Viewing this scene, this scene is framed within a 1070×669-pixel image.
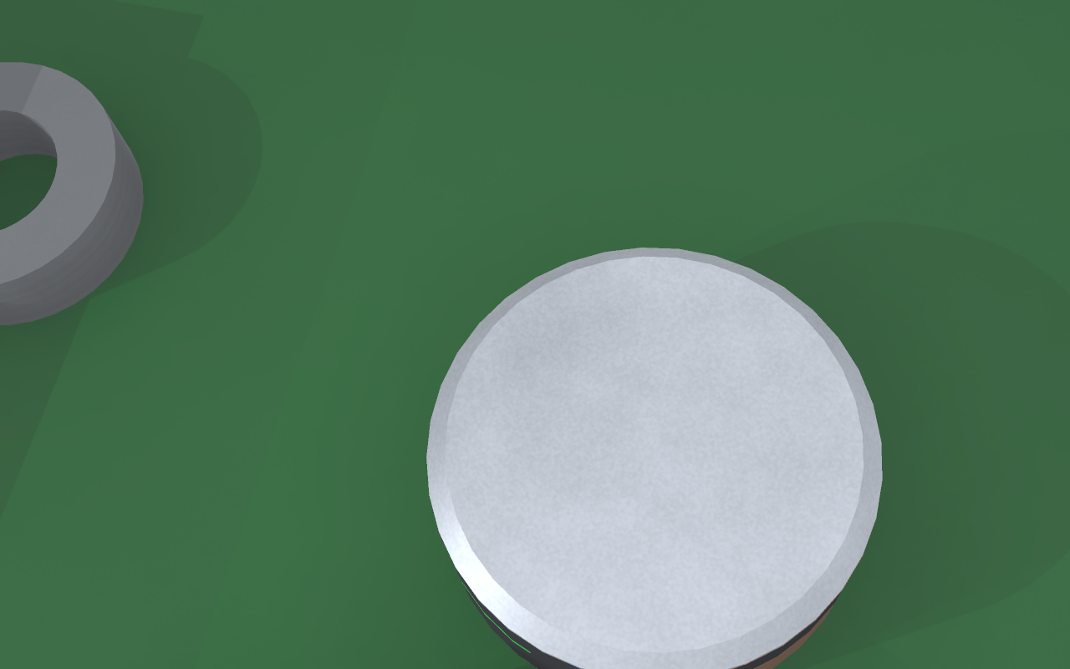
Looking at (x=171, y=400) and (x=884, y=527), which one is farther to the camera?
(x=171, y=400)

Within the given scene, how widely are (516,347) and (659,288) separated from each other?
3.0 cm

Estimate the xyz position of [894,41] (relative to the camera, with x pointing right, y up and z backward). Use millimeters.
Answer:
(85, 70, -326)

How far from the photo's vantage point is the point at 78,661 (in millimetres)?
279

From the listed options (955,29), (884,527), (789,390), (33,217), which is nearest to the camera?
(789,390)

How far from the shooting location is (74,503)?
29.3 centimetres

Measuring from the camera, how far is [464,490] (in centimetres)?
25.2

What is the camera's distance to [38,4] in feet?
1.139

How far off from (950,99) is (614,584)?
150mm

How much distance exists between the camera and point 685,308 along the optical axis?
0.863 feet

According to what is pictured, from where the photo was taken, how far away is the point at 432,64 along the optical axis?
332mm

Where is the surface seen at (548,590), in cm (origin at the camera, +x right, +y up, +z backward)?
(0.2, -4.5, -24.3)

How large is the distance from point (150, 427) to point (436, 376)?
64 millimetres

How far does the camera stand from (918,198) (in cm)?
30.9

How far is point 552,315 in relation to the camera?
26.4cm

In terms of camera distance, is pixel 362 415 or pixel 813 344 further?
pixel 362 415

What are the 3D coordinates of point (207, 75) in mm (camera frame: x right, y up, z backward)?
(-80, 63, -335)

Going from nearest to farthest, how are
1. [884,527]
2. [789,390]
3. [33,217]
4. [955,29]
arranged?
1. [789,390]
2. [884,527]
3. [33,217]
4. [955,29]

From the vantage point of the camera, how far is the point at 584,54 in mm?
330

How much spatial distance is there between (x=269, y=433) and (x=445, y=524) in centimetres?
6.2

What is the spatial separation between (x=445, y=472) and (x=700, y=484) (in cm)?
4.7

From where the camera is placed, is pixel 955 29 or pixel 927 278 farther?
pixel 955 29

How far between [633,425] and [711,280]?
0.033m
